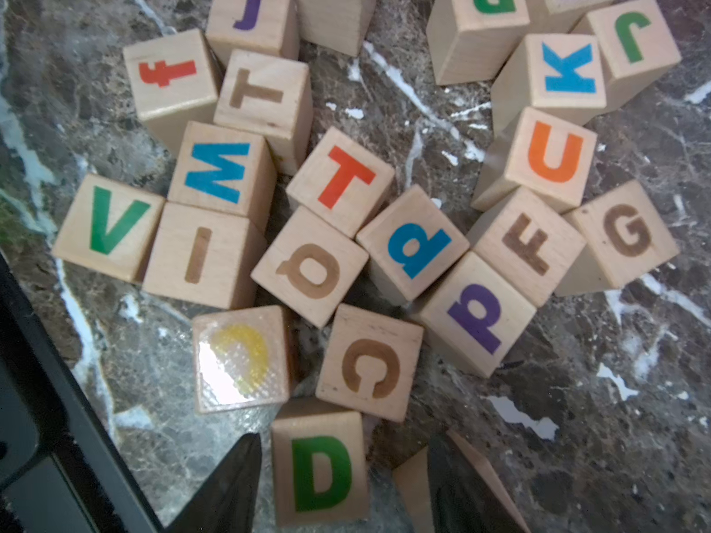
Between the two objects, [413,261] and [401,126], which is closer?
[413,261]

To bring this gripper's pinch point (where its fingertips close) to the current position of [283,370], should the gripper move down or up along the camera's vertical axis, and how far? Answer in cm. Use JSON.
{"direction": "up", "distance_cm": 2.2}

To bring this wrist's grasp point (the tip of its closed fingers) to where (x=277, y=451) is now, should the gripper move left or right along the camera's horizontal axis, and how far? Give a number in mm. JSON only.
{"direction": "left", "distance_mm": 20}

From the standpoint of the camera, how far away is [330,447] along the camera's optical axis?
0.092 meters

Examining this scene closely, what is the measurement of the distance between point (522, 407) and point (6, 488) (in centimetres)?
21.0

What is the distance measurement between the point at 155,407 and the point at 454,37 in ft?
0.615

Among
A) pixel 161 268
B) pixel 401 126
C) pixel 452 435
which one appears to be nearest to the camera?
pixel 161 268

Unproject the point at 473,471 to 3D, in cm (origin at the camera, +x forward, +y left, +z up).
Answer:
(7.2, -2.8, -4.6)

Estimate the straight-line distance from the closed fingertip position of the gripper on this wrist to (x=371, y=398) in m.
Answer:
0.016

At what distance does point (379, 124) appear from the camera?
5.75 inches

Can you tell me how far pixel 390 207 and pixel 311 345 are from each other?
62 millimetres

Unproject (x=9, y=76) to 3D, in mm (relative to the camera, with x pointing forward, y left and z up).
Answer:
(137, 166, 85)

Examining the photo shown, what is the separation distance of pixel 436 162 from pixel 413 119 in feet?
0.076

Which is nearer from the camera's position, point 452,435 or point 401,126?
point 452,435

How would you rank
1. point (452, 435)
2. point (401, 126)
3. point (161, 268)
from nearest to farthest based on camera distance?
1. point (161, 268)
2. point (452, 435)
3. point (401, 126)

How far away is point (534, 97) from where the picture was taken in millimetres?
121

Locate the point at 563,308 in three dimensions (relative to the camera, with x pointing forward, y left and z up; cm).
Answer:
(13.9, -9.3, -1.8)

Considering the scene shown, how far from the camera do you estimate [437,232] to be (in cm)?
10.8

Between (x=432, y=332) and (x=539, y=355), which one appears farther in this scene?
(x=539, y=355)

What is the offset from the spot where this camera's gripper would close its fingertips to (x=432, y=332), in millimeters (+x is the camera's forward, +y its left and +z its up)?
(12, -31, 32)

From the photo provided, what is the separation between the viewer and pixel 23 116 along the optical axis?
0.440ft

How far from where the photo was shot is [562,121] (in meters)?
0.120

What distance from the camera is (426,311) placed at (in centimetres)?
10.3

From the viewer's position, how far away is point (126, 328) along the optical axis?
0.121 meters

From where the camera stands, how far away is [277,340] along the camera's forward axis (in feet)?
0.316

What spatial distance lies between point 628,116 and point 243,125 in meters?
0.185

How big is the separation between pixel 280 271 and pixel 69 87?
14.4cm
